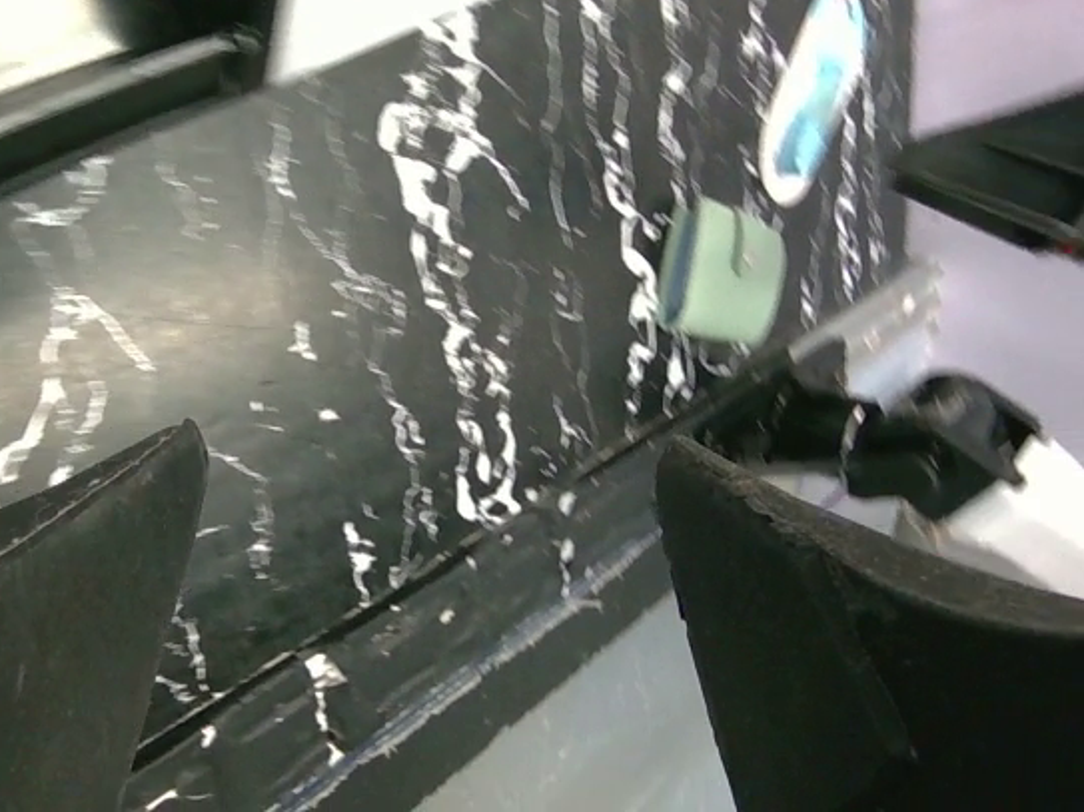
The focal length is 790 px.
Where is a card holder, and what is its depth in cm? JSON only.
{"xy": [721, 274], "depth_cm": 47.0}
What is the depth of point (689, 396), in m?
0.505
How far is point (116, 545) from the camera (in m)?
0.104
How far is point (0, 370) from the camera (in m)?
0.247
